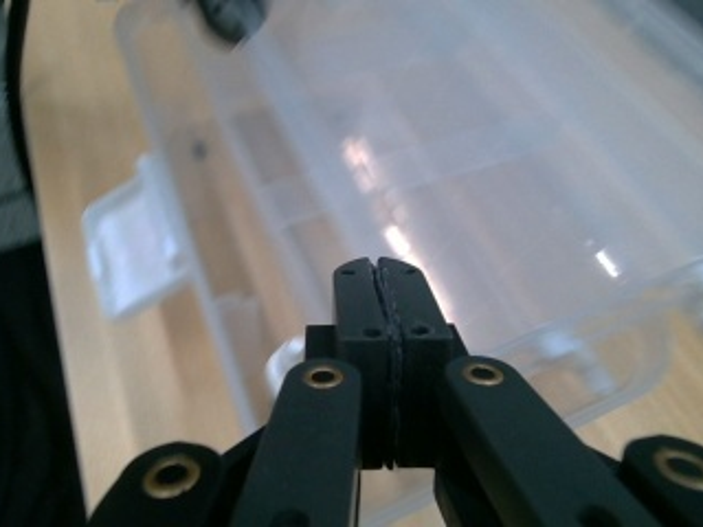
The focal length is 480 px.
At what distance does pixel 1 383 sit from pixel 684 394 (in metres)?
0.442

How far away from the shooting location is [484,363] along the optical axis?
0.072m

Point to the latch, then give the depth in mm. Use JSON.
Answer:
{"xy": [128, 242], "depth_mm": 237}

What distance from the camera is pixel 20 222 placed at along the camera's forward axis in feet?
3.285

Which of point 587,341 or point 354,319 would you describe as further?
point 587,341

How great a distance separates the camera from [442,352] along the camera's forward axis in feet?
0.252

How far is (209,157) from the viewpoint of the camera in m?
0.361

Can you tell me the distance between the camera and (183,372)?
27.5 centimetres

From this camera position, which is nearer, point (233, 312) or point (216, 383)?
point (216, 383)

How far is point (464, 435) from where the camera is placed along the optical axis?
0.204 feet

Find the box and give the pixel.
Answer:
[486, 141]

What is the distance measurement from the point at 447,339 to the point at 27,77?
0.442m

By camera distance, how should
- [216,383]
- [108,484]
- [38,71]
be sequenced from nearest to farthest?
1. [108,484]
2. [216,383]
3. [38,71]

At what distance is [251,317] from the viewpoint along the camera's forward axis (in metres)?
0.299

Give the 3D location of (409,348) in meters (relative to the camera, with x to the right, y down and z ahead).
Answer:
(0.009, 0.014, 0.077)

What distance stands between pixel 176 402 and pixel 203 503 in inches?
9.40

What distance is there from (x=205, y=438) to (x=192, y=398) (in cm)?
2.4

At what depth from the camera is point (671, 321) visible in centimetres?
34.5

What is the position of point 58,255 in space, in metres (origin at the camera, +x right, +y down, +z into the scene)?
(-0.190, -0.005, 0.301)
